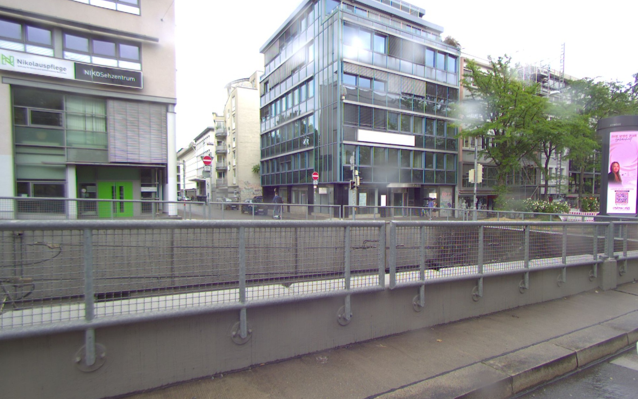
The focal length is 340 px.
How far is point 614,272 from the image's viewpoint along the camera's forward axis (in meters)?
6.25

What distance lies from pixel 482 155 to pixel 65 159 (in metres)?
31.6

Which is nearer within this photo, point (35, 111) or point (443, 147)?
point (35, 111)

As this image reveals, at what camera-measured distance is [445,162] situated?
117 ft

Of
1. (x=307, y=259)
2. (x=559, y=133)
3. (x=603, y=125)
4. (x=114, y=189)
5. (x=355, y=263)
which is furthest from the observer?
(x=559, y=133)

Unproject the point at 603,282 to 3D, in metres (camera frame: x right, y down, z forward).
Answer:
(4.89, 1.37, 5.87)

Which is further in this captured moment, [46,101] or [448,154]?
[448,154]

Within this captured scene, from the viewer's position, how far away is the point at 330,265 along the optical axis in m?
12.6

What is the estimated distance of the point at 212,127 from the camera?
6208 cm

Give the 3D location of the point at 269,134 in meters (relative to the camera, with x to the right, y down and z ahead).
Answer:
(-5.69, -7.22, 40.18)

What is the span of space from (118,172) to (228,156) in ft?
121

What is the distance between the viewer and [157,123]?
20667 millimetres

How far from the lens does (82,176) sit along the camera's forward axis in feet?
66.0

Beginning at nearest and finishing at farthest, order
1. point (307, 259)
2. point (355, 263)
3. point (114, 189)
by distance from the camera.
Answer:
point (307, 259) → point (355, 263) → point (114, 189)

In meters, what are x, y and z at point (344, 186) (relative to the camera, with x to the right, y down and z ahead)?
(2.04, -1.04, 27.94)

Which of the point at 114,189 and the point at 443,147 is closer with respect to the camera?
the point at 114,189

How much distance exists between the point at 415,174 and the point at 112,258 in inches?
1074

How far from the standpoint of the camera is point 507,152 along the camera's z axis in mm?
29522

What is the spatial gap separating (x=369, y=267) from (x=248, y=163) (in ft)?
141

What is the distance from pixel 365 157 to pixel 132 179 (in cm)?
1935

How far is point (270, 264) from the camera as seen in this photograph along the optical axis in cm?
1137

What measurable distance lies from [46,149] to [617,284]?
76.6 ft

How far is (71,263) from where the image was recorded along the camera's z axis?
8682mm
